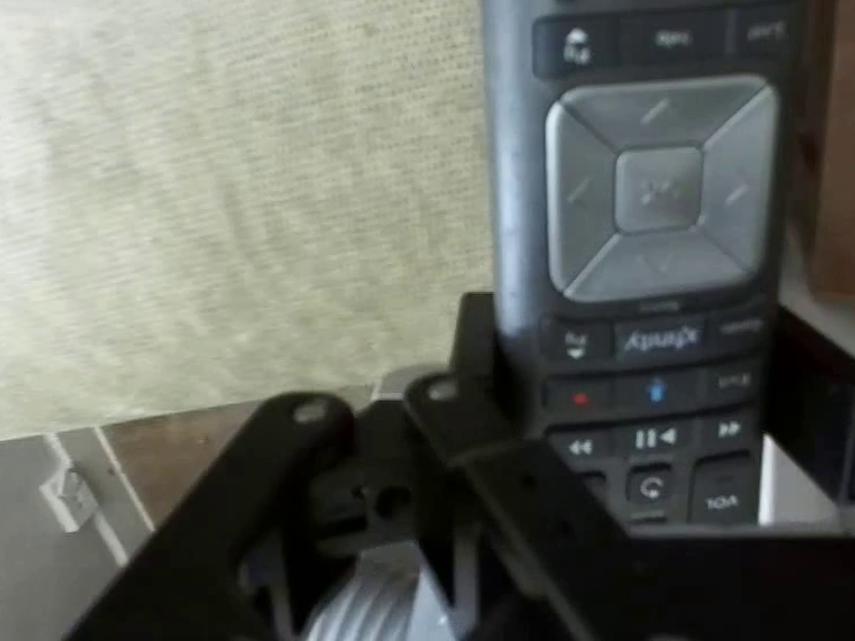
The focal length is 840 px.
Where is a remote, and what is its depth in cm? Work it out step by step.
Location: (661, 193)
Endpoints: (492, 170), (784, 170)
Apparent span = 784 - 492 = 292 px
Physical span ≈ 4.7 cm
Distance from the camera = focal length × physical span / apparent span = 840 × 4.7 / 292 = 13.5 cm
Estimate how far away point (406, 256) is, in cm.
32.9
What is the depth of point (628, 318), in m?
0.144
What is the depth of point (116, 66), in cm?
32.8
